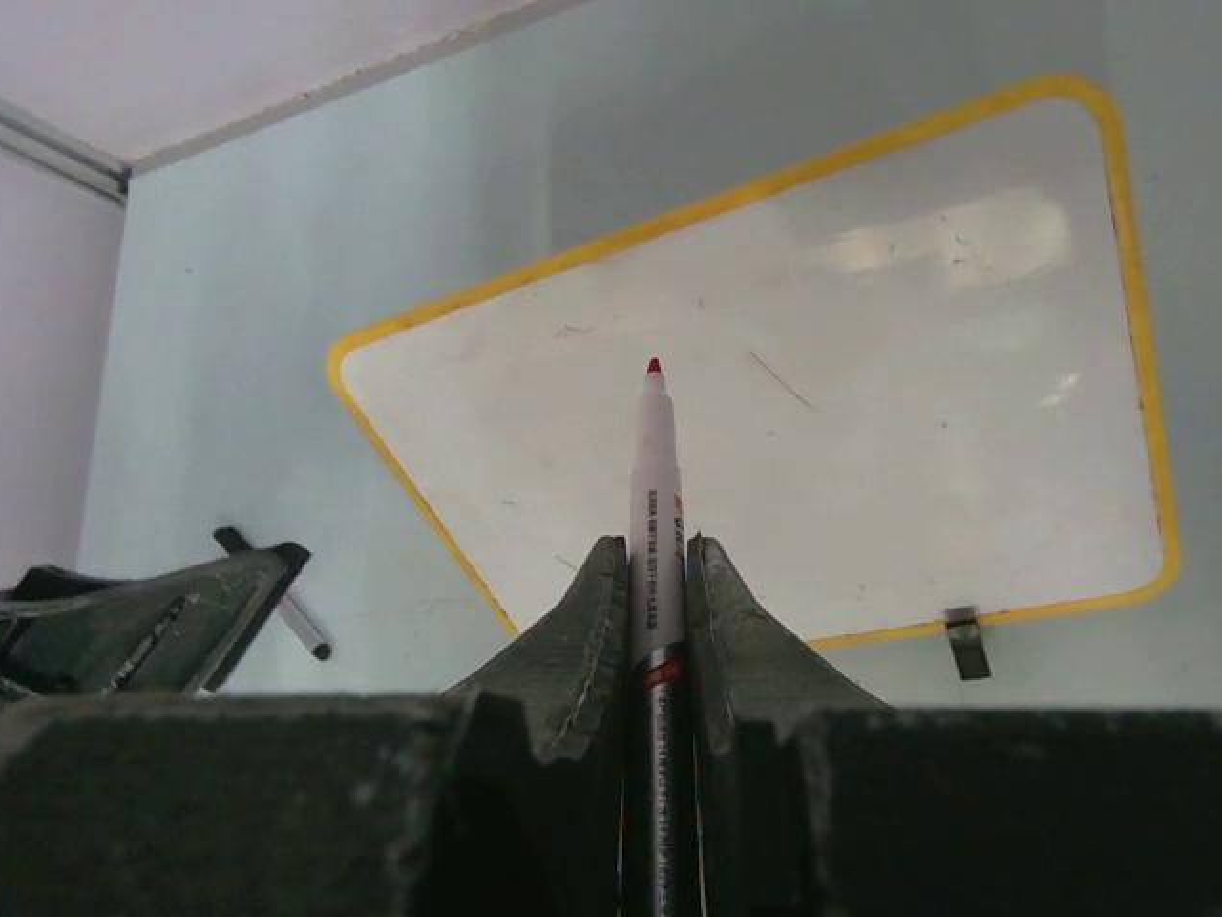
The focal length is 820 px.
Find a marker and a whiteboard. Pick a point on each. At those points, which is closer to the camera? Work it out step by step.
Marker: pixel (661, 816), depth ≈ 9.5 cm
Whiteboard: pixel (886, 310), depth ≈ 27.6 cm
Comparison: 9.5 < 27.6
Answer: marker
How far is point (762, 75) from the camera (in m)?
0.478
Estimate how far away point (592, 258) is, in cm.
28.6
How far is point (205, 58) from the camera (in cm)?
63.1
